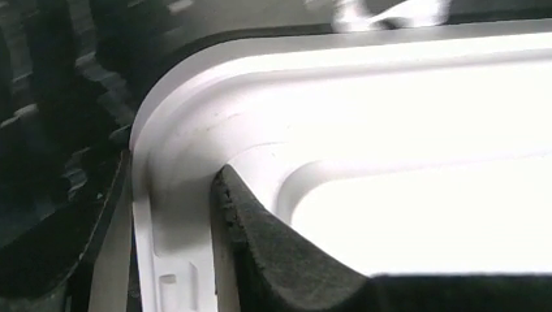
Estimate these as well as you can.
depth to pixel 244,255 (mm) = 88
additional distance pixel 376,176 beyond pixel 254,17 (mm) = 28
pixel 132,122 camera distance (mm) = 145
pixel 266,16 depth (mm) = 139
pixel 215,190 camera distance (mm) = 140
